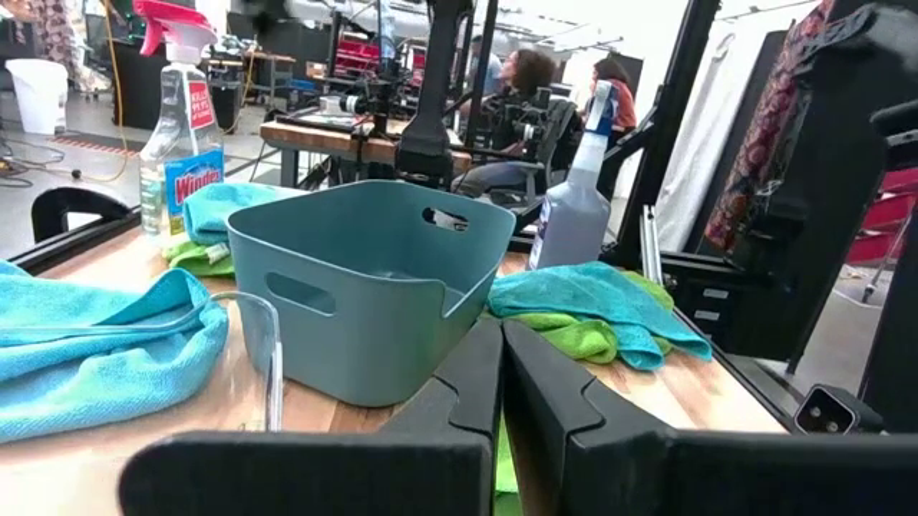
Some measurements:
How far do the fingertips need to slide left or right to match up with the teal basket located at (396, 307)?
58 millimetres left, more or less.
how far do the fingers have to go forward to get to the teal basket
It's 204 millimetres.
